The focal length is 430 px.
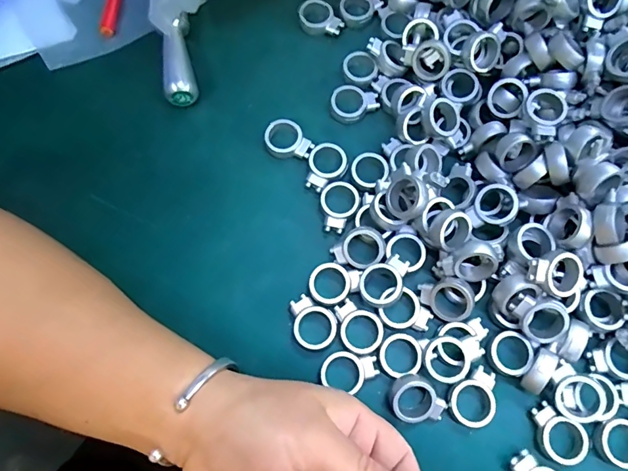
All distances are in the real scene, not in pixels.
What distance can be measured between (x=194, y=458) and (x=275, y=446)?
0.150 ft

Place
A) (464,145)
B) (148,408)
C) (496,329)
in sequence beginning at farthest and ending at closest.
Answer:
(464,145), (496,329), (148,408)

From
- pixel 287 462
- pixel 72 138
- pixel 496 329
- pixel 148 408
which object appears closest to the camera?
pixel 287 462

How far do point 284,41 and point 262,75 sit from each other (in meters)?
0.03

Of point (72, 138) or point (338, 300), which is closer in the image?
point (338, 300)

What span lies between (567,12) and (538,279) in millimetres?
176

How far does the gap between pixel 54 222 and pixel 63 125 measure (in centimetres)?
6.9

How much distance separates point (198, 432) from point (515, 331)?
0.18 meters

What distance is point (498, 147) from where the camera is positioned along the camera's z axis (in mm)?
265

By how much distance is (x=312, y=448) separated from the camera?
7.43 inches

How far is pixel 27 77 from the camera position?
1.079 ft

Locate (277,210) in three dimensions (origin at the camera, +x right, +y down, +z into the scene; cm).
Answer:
(-2.4, -1.7, 29.2)

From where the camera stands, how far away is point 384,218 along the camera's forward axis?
266 mm

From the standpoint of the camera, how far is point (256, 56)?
1.076 feet

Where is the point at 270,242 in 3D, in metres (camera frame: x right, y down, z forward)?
(-0.028, 0.005, 0.288)

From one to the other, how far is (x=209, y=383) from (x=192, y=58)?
0.745ft

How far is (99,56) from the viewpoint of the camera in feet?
1.09

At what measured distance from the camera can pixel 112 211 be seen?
0.30 m

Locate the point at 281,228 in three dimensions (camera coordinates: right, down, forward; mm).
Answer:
(-21, -5, 289)

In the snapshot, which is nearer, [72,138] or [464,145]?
[464,145]

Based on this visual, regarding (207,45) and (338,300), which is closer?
(338,300)

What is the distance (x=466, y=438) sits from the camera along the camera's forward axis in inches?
9.53

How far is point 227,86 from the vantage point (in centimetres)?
31.8
